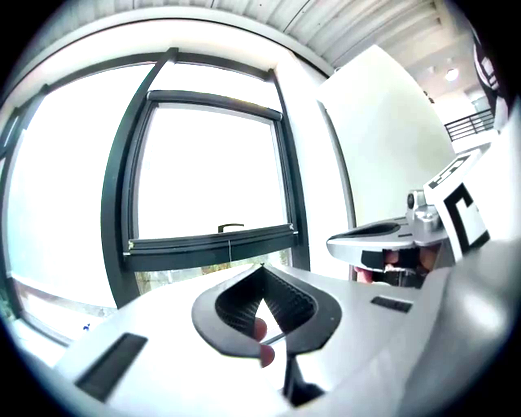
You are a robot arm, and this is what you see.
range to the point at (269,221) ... 70.9 centimeters
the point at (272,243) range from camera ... 62.3 centimeters
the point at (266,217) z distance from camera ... 70.3 centimeters
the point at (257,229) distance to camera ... 60.7 centimeters
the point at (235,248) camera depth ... 53.1 centimeters
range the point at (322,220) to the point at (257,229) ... 33.4 centimeters
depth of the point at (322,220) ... 58.3 centimeters
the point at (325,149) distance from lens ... 53.1 centimeters
